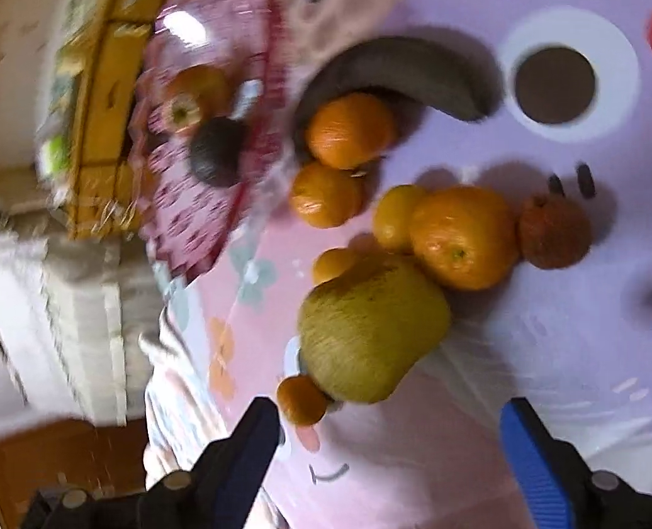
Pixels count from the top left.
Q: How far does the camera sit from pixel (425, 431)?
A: 8 inches
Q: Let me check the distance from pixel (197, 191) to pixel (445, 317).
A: 11 inches
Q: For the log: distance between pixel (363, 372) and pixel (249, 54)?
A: 11 inches
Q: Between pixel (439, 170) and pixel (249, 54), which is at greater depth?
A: pixel (249, 54)
